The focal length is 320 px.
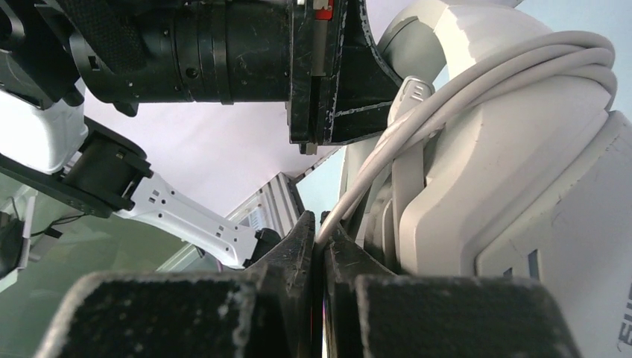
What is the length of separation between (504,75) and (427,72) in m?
0.10

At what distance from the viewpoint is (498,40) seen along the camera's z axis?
0.330 feet

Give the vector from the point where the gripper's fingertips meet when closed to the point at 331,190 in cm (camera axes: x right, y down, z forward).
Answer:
(2.8, 0.6, 54.9)

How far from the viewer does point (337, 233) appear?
112mm

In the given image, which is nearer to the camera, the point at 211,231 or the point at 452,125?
the point at 452,125

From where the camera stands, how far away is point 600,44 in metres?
0.09

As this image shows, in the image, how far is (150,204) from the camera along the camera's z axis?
1.373 feet

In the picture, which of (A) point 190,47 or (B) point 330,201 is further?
(B) point 330,201

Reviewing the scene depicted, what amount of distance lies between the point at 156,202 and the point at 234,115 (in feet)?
1.12

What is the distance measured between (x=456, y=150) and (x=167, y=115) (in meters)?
0.69

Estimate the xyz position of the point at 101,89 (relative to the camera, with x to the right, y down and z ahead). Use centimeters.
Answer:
(-11.1, -4.6, 16.3)

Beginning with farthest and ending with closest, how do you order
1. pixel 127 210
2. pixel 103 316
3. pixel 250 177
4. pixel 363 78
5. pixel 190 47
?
pixel 250 177 > pixel 127 210 > pixel 363 78 > pixel 190 47 > pixel 103 316

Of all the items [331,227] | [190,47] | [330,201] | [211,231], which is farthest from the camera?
[330,201]

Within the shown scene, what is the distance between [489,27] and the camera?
10.6 cm

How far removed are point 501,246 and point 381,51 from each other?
0.13 meters

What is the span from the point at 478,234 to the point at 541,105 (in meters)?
0.04

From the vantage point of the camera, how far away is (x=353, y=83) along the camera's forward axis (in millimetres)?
186

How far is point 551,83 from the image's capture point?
92mm

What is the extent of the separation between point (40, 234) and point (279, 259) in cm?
86.0

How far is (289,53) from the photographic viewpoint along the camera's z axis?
0.17 m

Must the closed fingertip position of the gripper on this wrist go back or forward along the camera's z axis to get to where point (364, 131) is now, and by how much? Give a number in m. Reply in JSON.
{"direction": "forward", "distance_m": 0.059}

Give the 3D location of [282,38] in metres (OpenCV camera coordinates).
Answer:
(-0.018, -0.072, 0.162)

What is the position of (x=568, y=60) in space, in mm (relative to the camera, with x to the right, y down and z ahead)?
(70, -33, 89)

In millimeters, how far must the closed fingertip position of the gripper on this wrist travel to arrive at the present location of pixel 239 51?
93

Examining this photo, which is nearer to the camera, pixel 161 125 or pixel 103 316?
pixel 103 316

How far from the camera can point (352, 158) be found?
22.9cm

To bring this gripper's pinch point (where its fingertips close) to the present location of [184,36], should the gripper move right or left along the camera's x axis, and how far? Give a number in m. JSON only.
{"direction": "left", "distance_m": 0.065}
